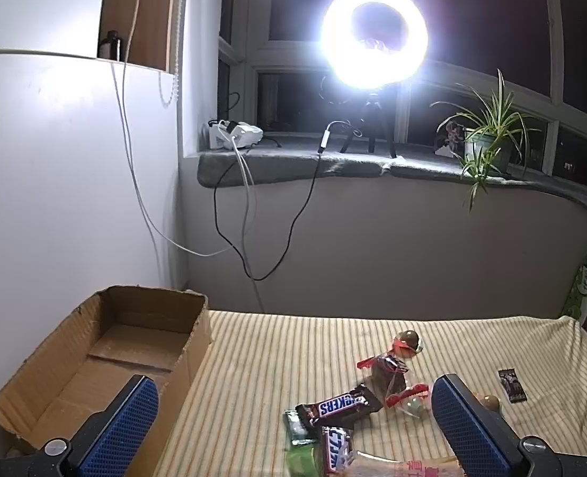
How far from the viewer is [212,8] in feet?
2.524

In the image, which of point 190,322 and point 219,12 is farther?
point 219,12

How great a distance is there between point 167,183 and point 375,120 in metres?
0.536

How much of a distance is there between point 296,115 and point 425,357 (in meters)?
1.310

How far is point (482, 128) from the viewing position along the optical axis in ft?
2.253

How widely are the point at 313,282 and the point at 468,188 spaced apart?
45.6cm

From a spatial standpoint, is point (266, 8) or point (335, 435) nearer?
point (335, 435)

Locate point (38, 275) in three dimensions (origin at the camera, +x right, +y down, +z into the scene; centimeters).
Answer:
(-30.0, 3.2, 29.6)

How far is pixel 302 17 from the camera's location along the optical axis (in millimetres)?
1237

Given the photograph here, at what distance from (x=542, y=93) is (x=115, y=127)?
188.7cm

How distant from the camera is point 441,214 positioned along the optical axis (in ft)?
2.395

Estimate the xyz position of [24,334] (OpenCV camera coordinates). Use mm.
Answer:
(-303, 95, 260)

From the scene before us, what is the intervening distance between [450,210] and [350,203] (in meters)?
0.249

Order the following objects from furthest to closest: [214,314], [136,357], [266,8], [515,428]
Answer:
[266,8] → [214,314] → [136,357] → [515,428]

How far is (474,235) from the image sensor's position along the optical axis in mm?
740

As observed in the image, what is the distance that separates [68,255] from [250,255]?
475 mm

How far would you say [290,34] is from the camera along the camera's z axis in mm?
1263

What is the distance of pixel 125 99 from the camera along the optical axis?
46.4 cm

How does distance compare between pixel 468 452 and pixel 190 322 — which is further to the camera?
pixel 190 322

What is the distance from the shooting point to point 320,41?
49.79 inches

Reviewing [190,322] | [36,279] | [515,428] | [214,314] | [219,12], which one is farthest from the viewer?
[219,12]

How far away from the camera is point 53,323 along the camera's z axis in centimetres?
31.6

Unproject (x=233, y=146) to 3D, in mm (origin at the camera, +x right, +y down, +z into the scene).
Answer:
(-131, -207, 700)
